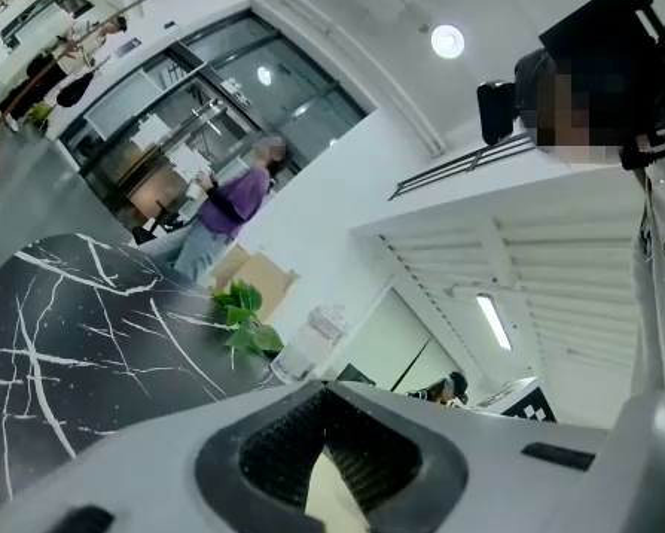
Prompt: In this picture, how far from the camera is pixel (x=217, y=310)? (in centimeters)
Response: 50.2 cm or so.

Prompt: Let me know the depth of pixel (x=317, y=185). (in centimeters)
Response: I'd say 324.0 cm.

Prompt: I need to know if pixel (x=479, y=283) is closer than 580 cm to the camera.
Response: yes

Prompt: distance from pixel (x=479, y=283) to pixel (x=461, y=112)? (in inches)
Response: That's roughly 106.8 in.

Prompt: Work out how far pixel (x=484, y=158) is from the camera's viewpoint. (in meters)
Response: That's 2.150 m.

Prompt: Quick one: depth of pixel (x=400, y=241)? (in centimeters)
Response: It's roughly 334.0 cm from the lens.

